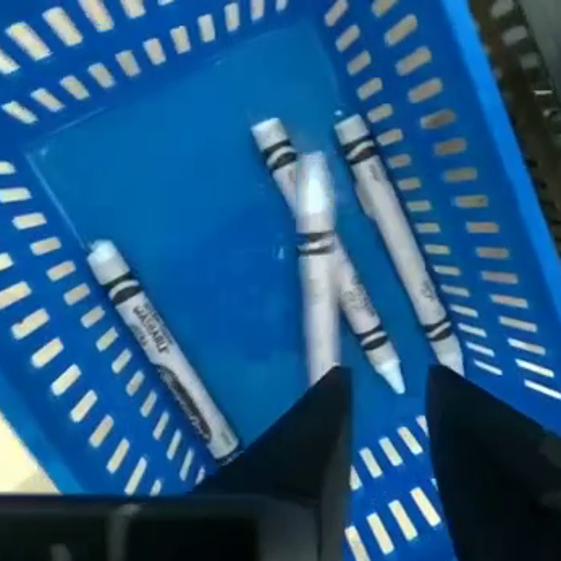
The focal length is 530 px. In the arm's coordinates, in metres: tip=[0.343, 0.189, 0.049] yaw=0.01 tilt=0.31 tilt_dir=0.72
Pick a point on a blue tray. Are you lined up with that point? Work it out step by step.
Blue tray: pixel (21, 146)
Going straight down, the gripper lands at: (343, 331)
Error right in the picture: about -0.081 m
Error up in the picture: about 0.051 m
Picture right, in the arm's axes = (cos(yaw), sin(yaw)) = (cos(0.01), sin(0.01)) = (1.000, 0.010)
Picture up, in the arm's axes = (-sin(yaw), cos(yaw)) = (-0.010, 1.000)
Move = error right * picture right + error up * picture up = -0.081 * (1.000, 0.010) + 0.051 * (-0.010, 1.000) = (-0.082, 0.050) m
Target = tip + move = (0.343, 0.189) + (-0.082, 0.050) = (0.261, 0.239) m
Distance to move = sqrt((-0.082)^2 + 0.050^2) = 0.096 m
Lined up (within 0.02 m)? 0.096 >= 0.02, so no
